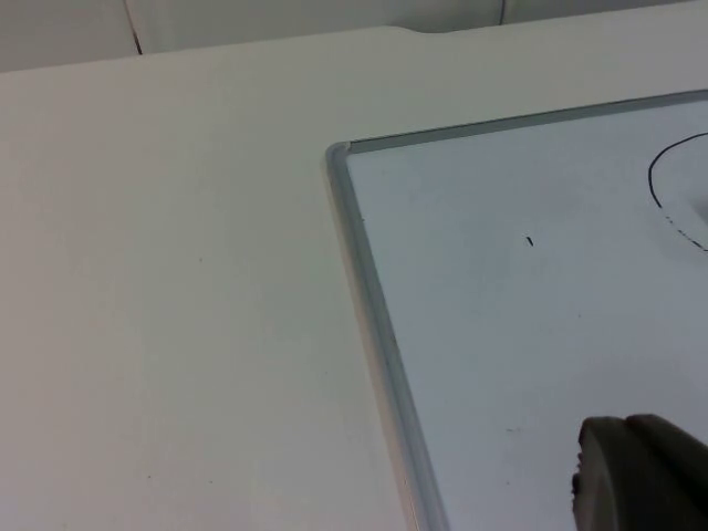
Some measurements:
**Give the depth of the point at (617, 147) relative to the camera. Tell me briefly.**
About 0.589 m.

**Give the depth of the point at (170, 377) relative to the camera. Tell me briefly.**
0.446 m.

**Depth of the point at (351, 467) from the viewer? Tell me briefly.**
It's roughly 0.403 m from the lens.

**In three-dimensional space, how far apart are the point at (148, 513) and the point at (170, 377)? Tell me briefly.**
About 0.090 m.

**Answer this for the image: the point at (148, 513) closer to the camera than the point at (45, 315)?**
yes

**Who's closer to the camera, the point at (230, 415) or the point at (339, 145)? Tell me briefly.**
Should be the point at (230, 415).

